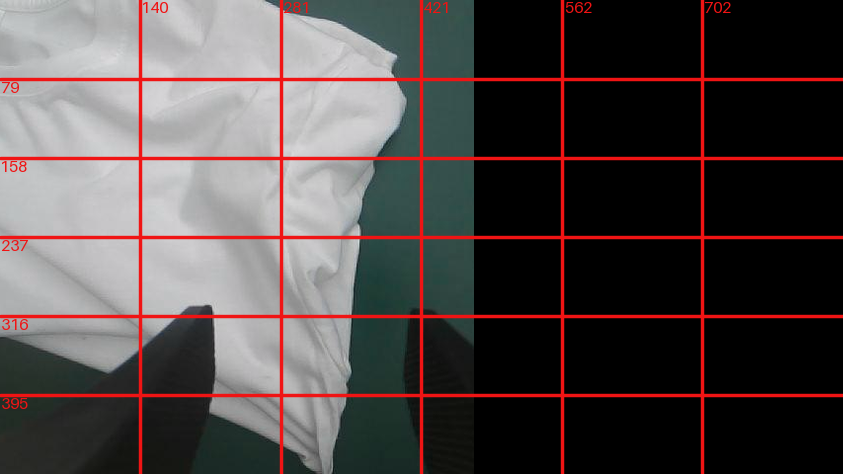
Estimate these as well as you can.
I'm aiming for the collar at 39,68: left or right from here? left
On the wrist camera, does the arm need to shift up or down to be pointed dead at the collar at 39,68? up
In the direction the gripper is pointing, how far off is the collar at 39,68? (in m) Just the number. 0.244
